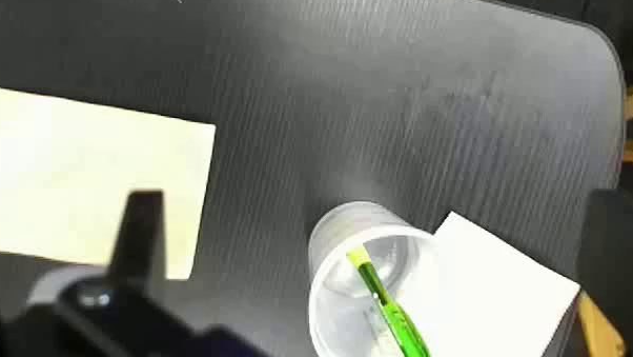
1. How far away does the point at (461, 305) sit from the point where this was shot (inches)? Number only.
21.2
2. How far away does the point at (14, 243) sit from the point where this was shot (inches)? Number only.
19.4
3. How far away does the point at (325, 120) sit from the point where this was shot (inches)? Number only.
19.9
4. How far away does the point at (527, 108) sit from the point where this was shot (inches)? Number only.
20.5
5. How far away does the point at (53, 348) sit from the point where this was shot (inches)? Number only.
4.3
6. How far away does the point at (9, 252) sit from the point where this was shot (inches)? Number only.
19.5
